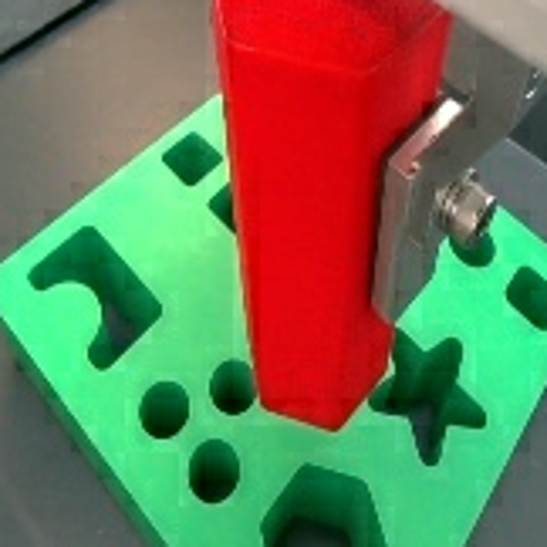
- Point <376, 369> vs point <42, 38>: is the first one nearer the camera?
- yes
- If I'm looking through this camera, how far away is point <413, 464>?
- 227 millimeters
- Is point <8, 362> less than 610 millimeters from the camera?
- yes
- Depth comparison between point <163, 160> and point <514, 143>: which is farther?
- point <514, 143>
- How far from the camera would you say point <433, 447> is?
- 277 millimeters
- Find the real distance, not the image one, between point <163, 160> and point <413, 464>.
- 188 millimeters
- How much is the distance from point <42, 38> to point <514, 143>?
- 380 millimeters
